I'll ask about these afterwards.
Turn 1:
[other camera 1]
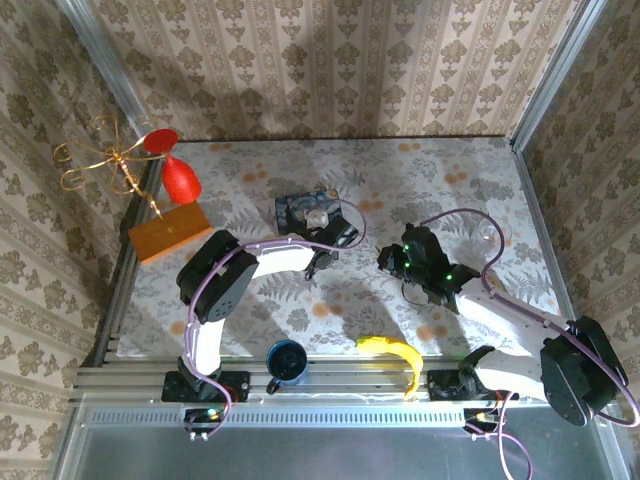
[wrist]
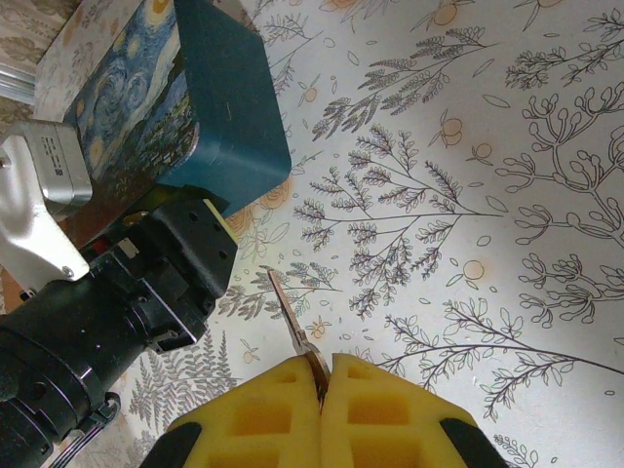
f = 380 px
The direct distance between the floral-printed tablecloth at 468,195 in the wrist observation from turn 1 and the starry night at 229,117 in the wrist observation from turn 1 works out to 5.3 inches.
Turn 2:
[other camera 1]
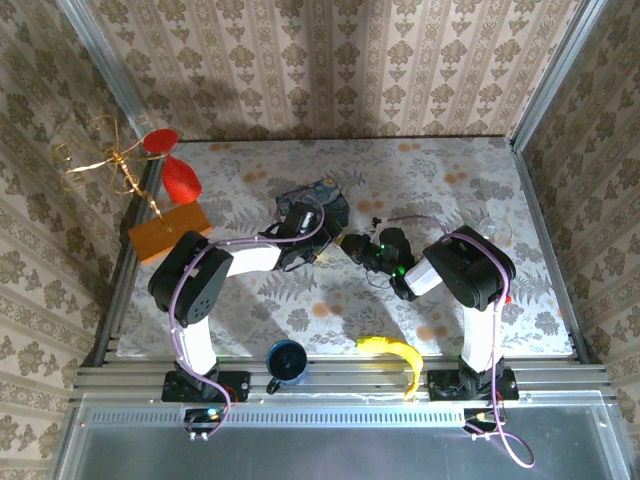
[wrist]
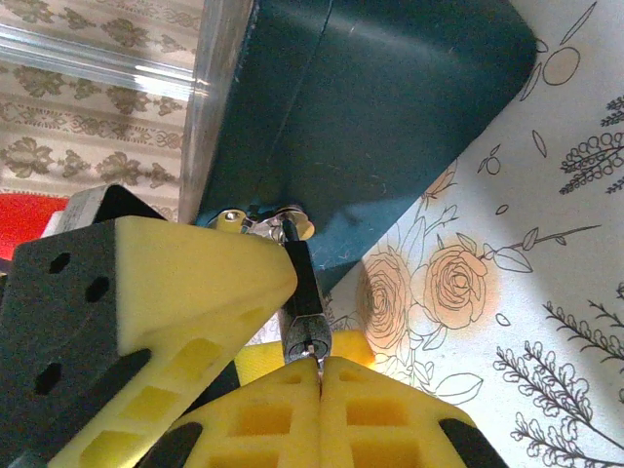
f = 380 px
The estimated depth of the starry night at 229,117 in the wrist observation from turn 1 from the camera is 8.5 inches.
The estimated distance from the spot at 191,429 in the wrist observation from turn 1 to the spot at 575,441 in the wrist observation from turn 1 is 6.0 inches.
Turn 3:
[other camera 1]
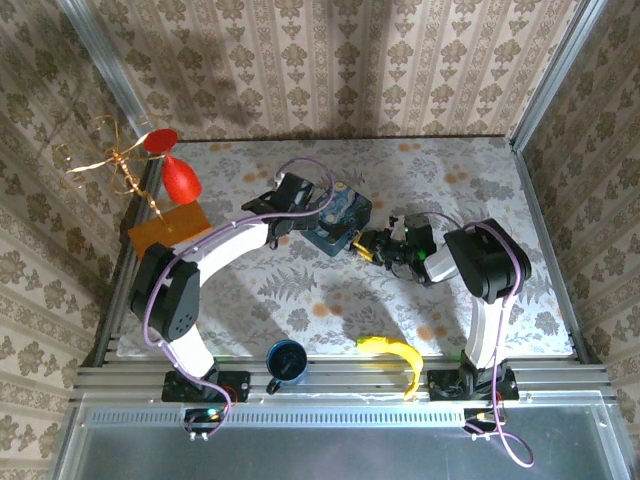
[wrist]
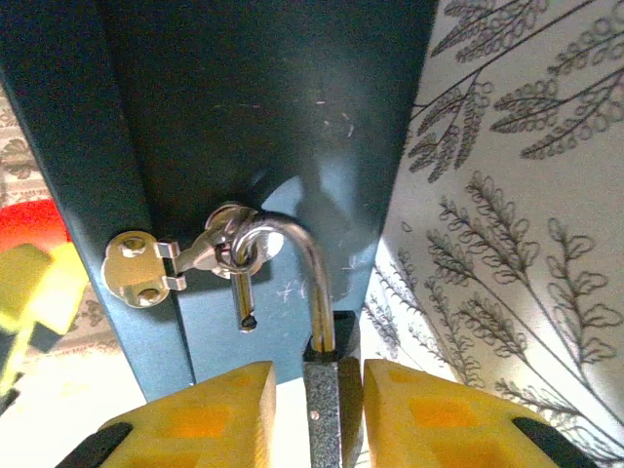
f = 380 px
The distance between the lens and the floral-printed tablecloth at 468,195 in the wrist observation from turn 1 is 7.0 inches.
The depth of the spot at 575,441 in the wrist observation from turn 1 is 5.6 inches.
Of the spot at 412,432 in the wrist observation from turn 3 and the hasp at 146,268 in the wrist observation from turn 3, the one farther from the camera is the hasp at 146,268 in the wrist observation from turn 3.
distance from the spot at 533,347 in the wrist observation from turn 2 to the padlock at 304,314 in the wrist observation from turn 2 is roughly 2.3 inches
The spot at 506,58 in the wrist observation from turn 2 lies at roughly 3.7 inches from the camera.
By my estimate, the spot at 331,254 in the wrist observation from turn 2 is 6.5 inches from the camera.
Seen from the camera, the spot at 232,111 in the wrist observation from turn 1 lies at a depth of 8.7 inches.
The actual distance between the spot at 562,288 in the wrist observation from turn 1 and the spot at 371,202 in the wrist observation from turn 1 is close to 3.8 inches.
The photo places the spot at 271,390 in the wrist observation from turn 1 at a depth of 2.9 inches.
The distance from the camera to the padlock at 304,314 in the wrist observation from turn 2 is 3.9 inches.
